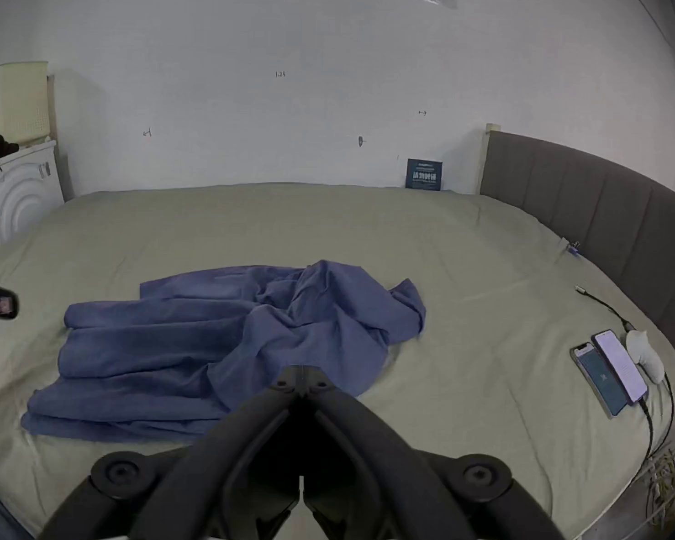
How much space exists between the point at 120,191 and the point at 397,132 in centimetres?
133.8

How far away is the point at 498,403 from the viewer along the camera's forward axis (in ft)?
0.802

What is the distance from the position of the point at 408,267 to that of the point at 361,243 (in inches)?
4.61

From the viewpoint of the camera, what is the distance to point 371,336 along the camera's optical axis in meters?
0.282

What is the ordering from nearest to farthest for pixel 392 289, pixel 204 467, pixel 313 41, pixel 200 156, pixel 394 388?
pixel 204 467 → pixel 394 388 → pixel 392 289 → pixel 313 41 → pixel 200 156

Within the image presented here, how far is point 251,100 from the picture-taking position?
2.846 feet

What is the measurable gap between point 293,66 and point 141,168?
33.54 inches

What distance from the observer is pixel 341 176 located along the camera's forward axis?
1.079 m

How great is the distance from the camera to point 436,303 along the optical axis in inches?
15.39

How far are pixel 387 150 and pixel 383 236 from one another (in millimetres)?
644

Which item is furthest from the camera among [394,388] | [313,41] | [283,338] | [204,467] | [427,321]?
[313,41]

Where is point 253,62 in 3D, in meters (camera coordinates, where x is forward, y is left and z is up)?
(0.780, 0.314, 0.835)

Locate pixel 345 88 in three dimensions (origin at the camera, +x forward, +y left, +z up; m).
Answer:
(0.885, -0.050, 0.732)

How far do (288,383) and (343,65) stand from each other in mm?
1134

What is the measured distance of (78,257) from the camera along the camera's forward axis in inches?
15.57

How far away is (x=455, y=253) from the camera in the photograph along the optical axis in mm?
532

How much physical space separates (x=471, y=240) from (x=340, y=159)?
0.682 m

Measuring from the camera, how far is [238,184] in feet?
3.436

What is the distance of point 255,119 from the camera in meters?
0.912

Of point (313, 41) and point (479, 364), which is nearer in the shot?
point (479, 364)

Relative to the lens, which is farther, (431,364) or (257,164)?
(257,164)

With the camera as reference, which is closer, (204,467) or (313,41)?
(204,467)

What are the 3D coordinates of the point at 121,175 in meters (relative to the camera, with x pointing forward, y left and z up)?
(0.933, 1.072, 0.467)
